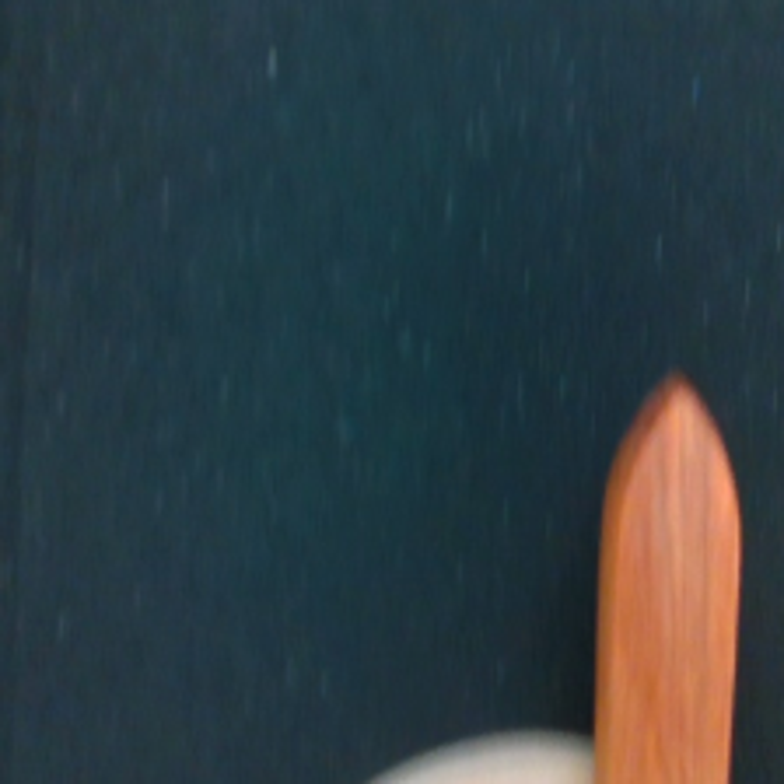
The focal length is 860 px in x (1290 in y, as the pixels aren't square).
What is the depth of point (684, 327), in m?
0.133
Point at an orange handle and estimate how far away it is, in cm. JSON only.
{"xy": [670, 526], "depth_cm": 11.2}
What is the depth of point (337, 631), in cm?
13.5
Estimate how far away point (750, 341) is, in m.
0.133
